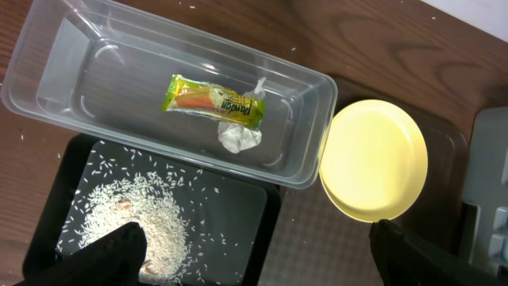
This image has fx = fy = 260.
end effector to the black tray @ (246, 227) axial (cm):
21
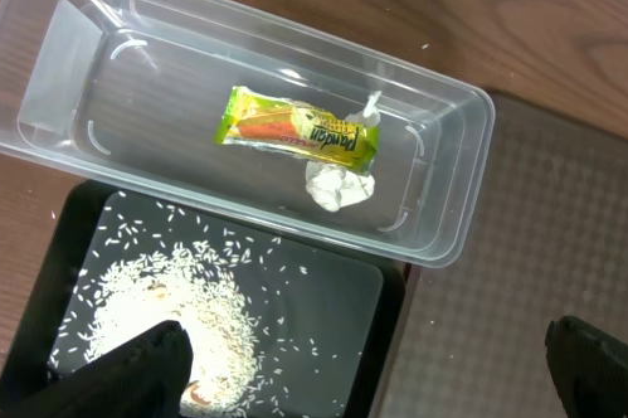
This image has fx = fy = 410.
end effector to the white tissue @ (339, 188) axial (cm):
24
